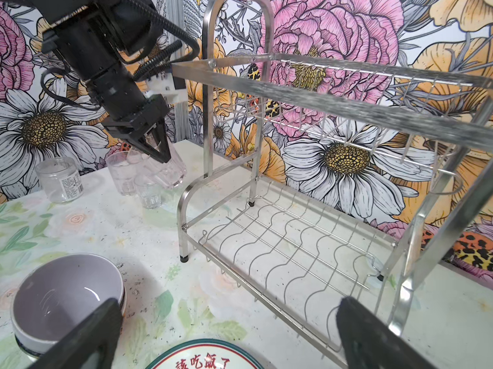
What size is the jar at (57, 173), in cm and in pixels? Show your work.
Physical size ≈ 10.7 cm
Edges: (52, 158), (66, 201)
Apparent size = √((66 − 52)² + (201 − 158)²) = 45 px
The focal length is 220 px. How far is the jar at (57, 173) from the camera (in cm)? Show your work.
Depth = focal length × physical size / apparent size = 220 × 10.7 / 45 = 52.3 cm
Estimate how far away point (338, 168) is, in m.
0.580
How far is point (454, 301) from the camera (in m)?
0.400
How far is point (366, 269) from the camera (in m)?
0.446
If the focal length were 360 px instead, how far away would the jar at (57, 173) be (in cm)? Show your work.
Depth = focal length × physical size / apparent size = 360 × 10.7 / 45 = 85.6 cm
